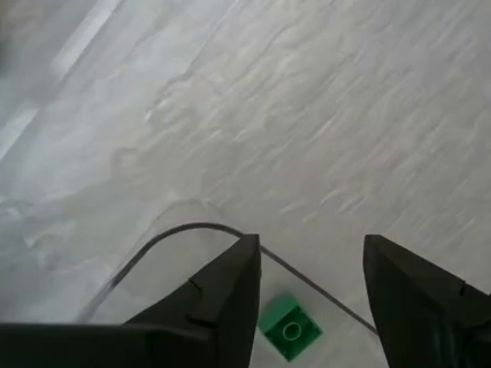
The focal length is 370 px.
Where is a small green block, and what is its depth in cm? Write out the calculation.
Position in the image: (290, 329)
Opposite edges: (269, 304), (305, 348)
Size in pixels = sqrt((305 - 269)^2 + (348 - 304)^2) = 57 px
Actual size ≈ 4.2 cm
Distance from the camera = focal length * actual size / size in pixels = 370 * 4.2 / 57 = 27.3 cm
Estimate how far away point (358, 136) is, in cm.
27.5
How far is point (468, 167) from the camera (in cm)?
30.2
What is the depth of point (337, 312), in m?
0.29
